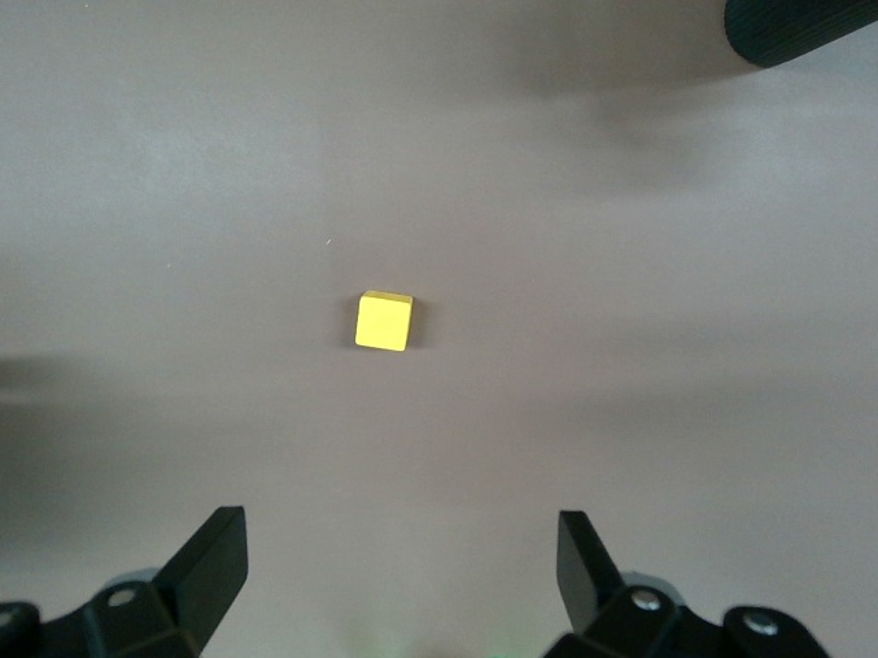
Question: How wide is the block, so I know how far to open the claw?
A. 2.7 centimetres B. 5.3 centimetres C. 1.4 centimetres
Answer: B. 5.3 centimetres

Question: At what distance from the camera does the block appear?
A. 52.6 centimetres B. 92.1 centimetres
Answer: A. 52.6 centimetres

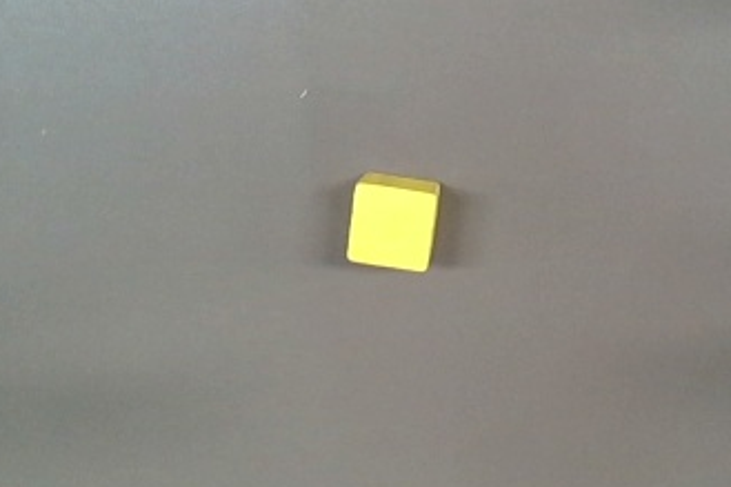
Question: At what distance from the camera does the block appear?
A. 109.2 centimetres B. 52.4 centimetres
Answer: B. 52.4 centimetres

